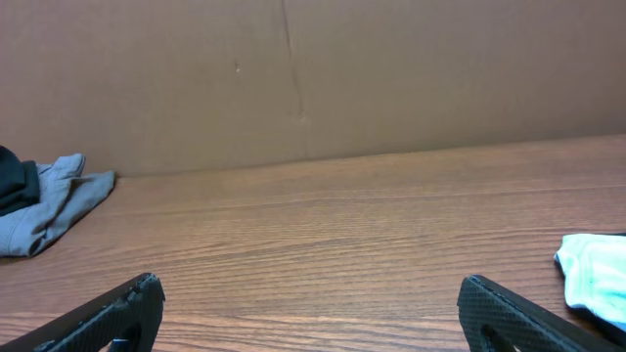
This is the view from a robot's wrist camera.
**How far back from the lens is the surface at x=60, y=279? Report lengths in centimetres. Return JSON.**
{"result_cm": 42.3}

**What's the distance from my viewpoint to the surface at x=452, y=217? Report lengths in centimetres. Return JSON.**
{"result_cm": 41.0}

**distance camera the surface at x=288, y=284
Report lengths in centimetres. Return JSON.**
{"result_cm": 35.1}

